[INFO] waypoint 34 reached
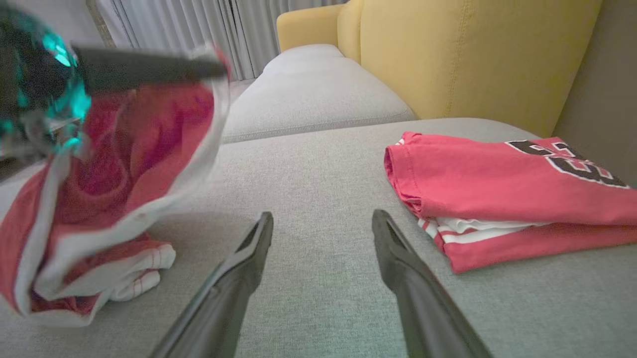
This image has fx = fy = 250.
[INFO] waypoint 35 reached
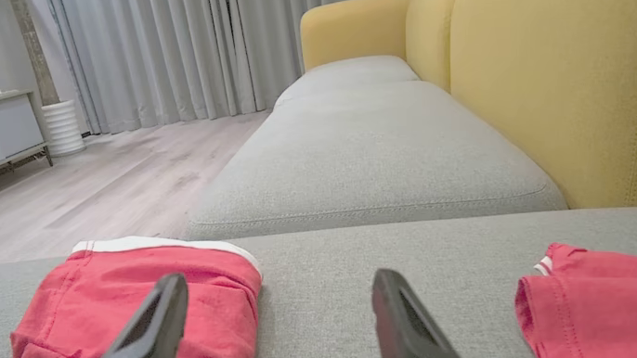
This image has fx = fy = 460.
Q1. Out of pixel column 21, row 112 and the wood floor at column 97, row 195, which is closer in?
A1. the wood floor at column 97, row 195

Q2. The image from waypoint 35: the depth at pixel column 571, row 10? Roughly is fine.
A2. 688 mm

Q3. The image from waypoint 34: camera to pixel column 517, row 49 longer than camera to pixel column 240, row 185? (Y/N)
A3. Y

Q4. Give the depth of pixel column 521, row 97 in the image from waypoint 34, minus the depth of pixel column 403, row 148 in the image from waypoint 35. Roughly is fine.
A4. -249 mm

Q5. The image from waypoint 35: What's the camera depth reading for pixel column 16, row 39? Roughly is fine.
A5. 3240 mm

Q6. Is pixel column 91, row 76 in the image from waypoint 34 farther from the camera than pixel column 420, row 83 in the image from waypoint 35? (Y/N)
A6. N

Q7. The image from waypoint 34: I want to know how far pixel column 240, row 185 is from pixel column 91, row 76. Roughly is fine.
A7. 186 mm

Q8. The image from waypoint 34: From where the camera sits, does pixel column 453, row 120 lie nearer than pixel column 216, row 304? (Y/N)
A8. N

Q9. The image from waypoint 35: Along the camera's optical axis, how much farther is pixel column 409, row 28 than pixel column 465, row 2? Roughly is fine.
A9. 1168 mm

